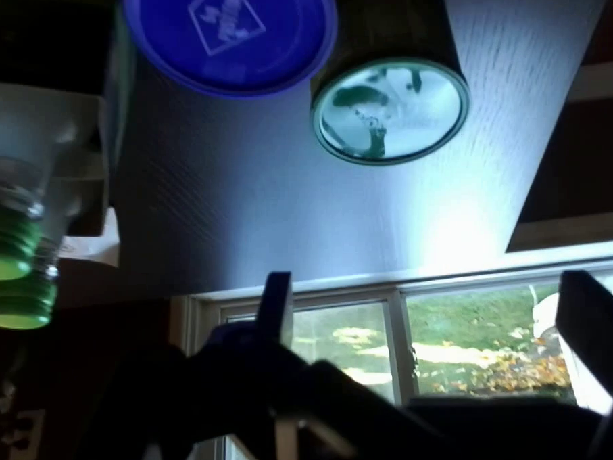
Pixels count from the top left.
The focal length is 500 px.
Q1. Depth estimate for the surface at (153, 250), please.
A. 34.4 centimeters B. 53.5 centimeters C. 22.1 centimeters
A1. B. 53.5 centimeters

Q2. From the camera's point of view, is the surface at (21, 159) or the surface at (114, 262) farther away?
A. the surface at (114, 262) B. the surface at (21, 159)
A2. A. the surface at (114, 262)

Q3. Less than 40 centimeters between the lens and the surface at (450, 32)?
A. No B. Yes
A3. B. Yes

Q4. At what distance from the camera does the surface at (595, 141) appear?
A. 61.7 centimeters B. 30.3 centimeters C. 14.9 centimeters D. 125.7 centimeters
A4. D. 125.7 centimeters

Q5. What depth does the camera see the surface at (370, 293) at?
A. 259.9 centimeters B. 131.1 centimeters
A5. B. 131.1 centimeters

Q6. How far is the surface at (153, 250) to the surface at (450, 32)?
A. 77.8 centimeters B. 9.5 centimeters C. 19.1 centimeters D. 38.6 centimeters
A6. D. 38.6 centimeters

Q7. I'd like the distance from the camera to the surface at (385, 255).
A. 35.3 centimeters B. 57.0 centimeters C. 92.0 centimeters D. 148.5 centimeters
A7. B. 57.0 centimeters

